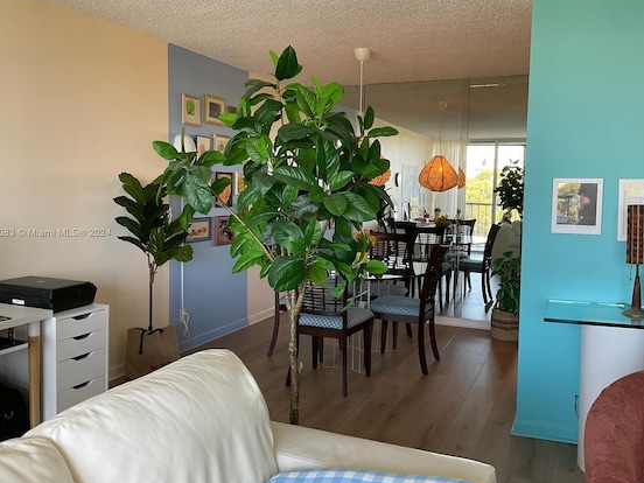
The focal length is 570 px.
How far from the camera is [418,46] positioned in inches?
176

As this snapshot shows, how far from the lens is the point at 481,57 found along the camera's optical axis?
480 cm

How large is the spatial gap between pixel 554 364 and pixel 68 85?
343 centimetres

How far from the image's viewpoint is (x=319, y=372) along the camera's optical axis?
4333 millimetres

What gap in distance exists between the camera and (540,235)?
3223mm

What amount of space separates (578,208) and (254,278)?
3446 mm

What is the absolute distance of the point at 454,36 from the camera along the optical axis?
4169 millimetres

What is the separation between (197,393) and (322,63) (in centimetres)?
414

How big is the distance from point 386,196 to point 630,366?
1.66 meters

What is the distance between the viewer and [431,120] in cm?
598

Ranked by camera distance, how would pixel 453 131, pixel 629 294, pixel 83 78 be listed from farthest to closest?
pixel 453 131 > pixel 83 78 > pixel 629 294

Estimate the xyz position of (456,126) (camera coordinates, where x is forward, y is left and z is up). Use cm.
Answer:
(585, -138, 118)

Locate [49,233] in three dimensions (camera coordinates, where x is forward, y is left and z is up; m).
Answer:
(3.64, 1.70, 0.05)

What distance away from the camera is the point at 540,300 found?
10.7ft

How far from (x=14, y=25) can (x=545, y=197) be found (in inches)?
126

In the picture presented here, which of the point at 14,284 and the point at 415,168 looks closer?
the point at 14,284

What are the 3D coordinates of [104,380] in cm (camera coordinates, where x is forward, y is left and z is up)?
(339, 127, -81)

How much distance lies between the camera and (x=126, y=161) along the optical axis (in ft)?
13.8

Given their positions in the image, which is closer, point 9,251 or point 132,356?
point 9,251

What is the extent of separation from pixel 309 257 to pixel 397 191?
465 centimetres

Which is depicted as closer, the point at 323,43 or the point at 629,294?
the point at 629,294

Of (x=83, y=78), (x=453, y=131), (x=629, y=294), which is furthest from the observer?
(x=453, y=131)

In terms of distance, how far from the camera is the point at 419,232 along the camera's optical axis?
6.00m
